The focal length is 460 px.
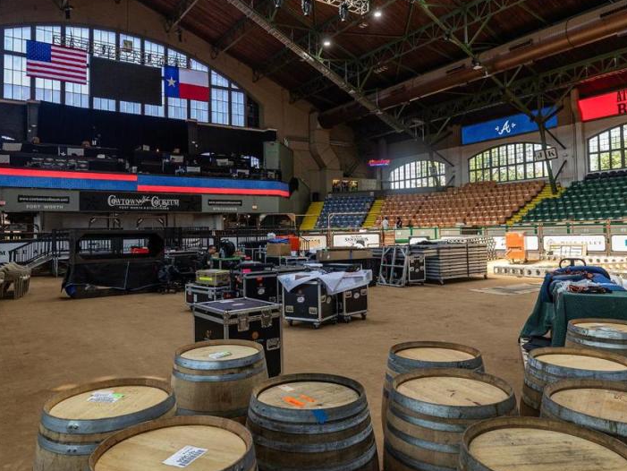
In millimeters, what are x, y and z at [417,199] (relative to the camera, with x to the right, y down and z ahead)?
(6338, -2247, 28034)

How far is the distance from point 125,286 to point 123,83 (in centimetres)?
1594

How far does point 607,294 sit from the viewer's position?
13.1 ft

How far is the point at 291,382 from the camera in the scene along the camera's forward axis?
223 centimetres

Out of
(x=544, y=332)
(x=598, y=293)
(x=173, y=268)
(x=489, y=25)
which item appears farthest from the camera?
(x=489, y=25)

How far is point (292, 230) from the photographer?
62.8 ft

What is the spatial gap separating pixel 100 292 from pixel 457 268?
894cm

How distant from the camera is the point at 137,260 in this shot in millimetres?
11115

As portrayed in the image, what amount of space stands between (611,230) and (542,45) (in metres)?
7.60

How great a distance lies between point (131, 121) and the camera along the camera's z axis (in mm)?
25647

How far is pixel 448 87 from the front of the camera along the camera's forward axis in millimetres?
21226

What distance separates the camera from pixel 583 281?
4453 mm

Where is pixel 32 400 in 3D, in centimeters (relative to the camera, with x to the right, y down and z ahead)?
(-250, 146, 413)

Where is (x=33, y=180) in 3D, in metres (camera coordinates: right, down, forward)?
(-12.87, -2.55, 20.87)

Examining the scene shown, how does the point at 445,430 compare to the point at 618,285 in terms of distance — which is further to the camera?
the point at 618,285

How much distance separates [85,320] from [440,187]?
23.9 m

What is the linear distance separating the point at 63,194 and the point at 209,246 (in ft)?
32.6

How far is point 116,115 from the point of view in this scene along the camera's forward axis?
2527cm

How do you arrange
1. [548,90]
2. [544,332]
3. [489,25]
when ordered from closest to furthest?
[544,332], [489,25], [548,90]

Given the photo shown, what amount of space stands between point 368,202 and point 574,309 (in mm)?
26081

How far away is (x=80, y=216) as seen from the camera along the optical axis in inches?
941

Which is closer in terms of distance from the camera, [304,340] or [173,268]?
[304,340]

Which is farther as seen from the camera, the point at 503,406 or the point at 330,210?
the point at 330,210
